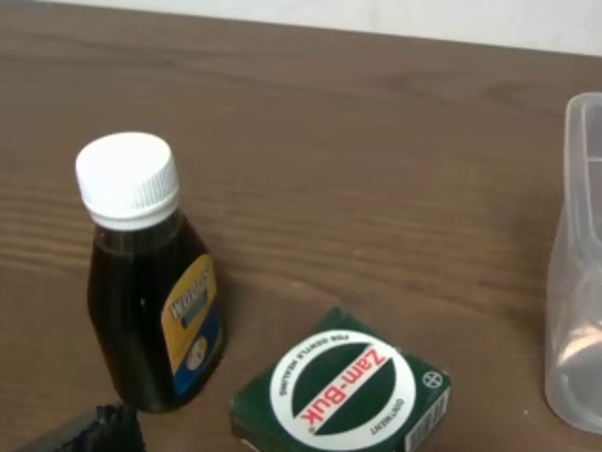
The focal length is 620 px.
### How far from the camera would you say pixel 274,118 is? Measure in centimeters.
about 46.0cm

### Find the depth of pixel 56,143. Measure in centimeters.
about 43.8cm

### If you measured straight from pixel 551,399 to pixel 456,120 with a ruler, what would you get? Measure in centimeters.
about 25.4cm

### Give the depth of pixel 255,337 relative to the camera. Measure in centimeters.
about 30.0cm

